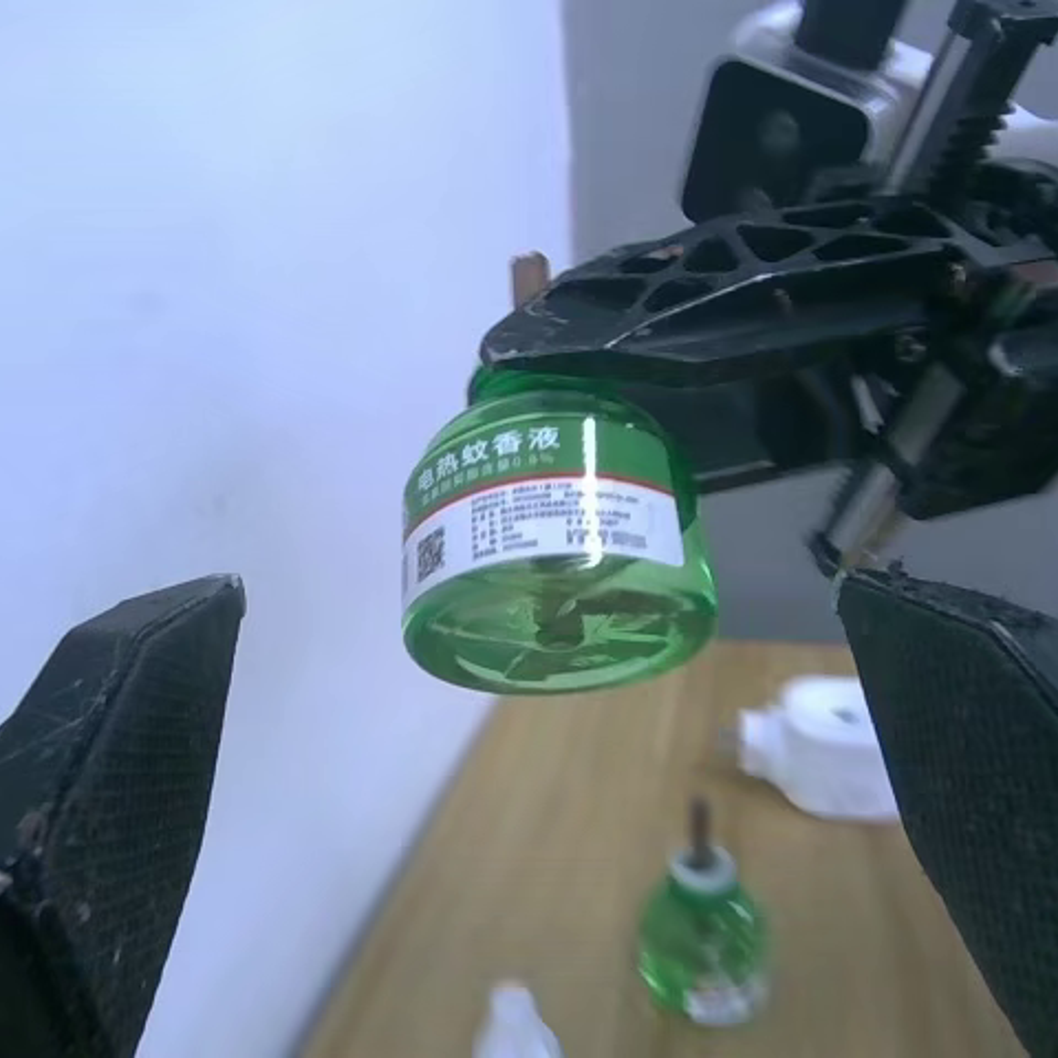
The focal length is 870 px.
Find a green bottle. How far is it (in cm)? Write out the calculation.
Pixel: (556, 574)
Edge pixels: (404, 531), (699, 531)
Span in the image = 699 - 404 = 295 px
Actual span ≈ 3.7 cm
Depth = focal length * actual span / span in the image = 870 * 3.7 / 295 = 10.9 cm
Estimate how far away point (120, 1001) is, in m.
0.064
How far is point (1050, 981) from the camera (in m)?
0.064
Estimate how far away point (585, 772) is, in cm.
44.6
